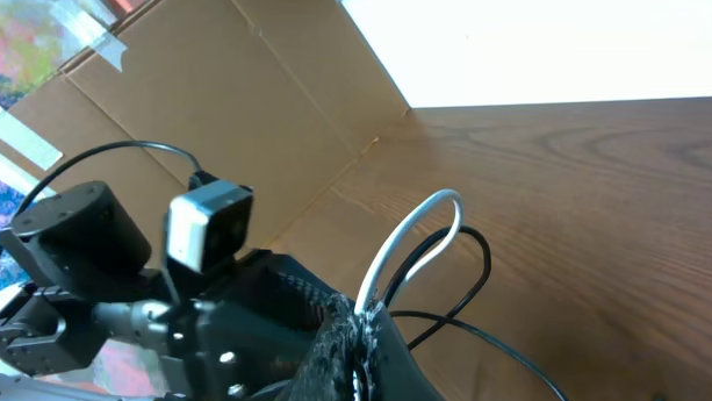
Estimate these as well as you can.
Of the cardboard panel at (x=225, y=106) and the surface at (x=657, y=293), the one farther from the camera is the cardboard panel at (x=225, y=106).
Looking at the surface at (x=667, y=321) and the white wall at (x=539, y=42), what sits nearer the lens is the surface at (x=667, y=321).
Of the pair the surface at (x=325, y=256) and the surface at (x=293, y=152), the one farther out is the surface at (x=293, y=152).
